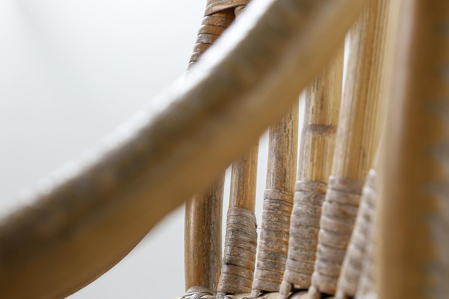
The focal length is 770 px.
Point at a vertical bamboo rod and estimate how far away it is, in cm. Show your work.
Position in the image: (312, 173)
Edge pixels: (285, 296), (341, 48)
Span in pixels = √((341 - 285)² + (296 - 48)²) = 254 px
Real span ≈ 19.6 cm
Distance from the camera = focal length × real span / span in pixels = 770 × 19.6 / 254 = 59.4 cm
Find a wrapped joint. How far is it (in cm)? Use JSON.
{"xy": [358, 241], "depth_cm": 41.3}
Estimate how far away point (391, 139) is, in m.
0.354
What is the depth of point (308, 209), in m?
0.573
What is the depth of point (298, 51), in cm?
34.1
